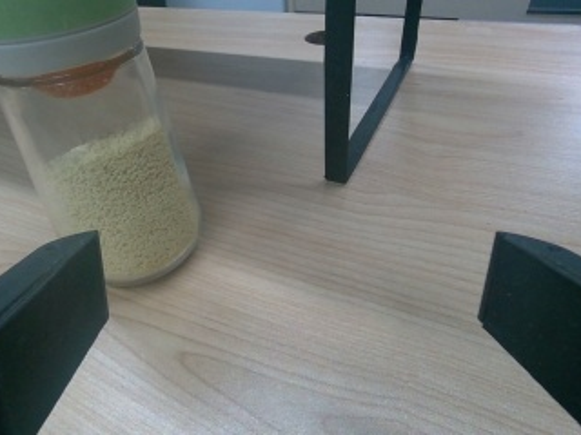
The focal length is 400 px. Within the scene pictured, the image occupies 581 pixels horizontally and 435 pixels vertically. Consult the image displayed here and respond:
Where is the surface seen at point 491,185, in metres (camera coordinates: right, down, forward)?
(0.085, -0.014, 0.174)

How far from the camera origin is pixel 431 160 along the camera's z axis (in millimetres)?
191

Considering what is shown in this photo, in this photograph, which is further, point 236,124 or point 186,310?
point 236,124

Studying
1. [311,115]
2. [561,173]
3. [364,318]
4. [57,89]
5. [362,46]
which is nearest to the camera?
[57,89]

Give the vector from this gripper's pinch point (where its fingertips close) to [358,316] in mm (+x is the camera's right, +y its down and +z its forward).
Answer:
(22, 24, 12)

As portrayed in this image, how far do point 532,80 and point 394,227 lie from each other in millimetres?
172

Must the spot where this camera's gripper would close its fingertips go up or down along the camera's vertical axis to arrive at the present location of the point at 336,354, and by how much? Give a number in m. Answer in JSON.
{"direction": "down", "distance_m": 0.033}

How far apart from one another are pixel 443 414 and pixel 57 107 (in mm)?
124

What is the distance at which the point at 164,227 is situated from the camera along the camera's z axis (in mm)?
123

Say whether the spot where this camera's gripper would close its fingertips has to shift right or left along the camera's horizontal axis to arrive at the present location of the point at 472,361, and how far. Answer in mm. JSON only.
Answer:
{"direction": "right", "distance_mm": 51}

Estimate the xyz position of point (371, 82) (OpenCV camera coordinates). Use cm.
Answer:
(5.2, -8.7, 26.0)

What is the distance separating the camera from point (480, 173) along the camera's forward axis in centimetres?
18.2

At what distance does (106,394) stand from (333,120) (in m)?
0.12

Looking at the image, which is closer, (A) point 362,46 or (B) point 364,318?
(B) point 364,318

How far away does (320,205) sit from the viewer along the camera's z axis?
167 mm

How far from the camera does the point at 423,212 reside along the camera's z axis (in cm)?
16.2

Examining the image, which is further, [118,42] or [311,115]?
[311,115]

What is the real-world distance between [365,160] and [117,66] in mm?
126

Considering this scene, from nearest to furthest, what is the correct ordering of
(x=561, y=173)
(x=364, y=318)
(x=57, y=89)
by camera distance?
1. (x=57, y=89)
2. (x=364, y=318)
3. (x=561, y=173)

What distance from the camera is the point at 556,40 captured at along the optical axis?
1.021ft

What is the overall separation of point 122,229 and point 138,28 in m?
0.06

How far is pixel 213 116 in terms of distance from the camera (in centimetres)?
23.4

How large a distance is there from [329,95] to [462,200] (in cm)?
7.0

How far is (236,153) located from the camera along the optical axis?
0.662 ft

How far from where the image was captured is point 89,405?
103mm

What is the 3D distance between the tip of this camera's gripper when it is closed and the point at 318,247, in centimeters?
3.8

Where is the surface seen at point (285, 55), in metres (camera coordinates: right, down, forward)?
(-0.004, -0.129, 0.313)
